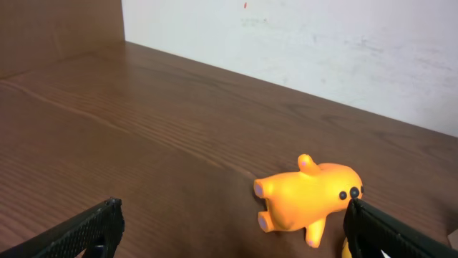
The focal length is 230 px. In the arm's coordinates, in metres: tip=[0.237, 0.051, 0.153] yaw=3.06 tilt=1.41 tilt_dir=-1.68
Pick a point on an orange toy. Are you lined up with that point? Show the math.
Orange toy: pixel (310, 193)
Going straight down, the gripper lands: below the picture
Gap right in the picture ≈ 0.104 m
Gap up in the picture ≈ 0.104 m
Picture right, in the arm's axes = (cos(yaw), sin(yaw)) = (cos(3.06), sin(3.06)) = (-0.997, 0.082)
Picture up, in the arm's axes = (-sin(yaw), cos(yaw)) = (-0.082, -0.997)
Move = gap right × picture right + gap up × picture up = 0.104 × (-0.997, 0.082) + 0.104 × (-0.082, -0.997) = (-0.112, -0.095) m
Target = tip + move = (0.237, 0.051) + (-0.112, -0.095) = (0.125, -0.044) m
Distance to move = √((-0.112)² + (-0.095)²) = 0.147 m
Lined up (within 0.02 m)? 0.147 ≥ 0.02, so no
